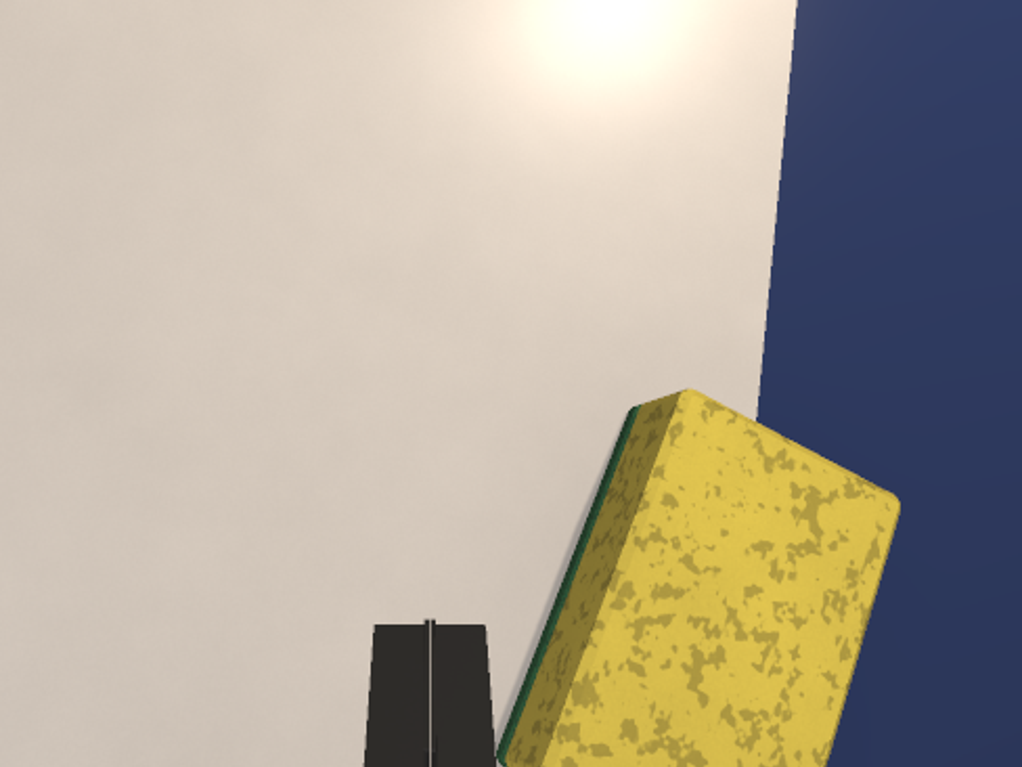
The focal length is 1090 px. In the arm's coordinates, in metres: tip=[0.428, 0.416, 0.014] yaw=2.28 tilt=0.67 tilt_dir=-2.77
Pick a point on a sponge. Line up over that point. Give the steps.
Sponge: pixel (704, 612)
Spot straight below the gripper: (339, 633)
Gap right in the picture ≈ 0.077 m
Gap up in the picture ≈ 0.005 m
Picture right, in the arm's axes = (cos(yaw), sin(yaw)) = (cos(2.28), sin(2.28)) = (-0.651, 0.759)
Picture up, in the arm's axes = (-sin(yaw), cos(yaw)) = (-0.759, -0.651)
Move = gap right · picture right + gap up · picture up = 0.077 · (-0.651, 0.759) + 0.005 · (-0.759, -0.651) = (-0.054, 0.055) m
Goal = tip + move = (0.428, 0.416) + (-0.054, 0.055) = (0.374, 0.471) m
Length of the move = √((-0.054)² + 0.055²) = 0.077 m
Lined up before the move (within 0.02 m)? 0.077 ≥ 0.02, so no
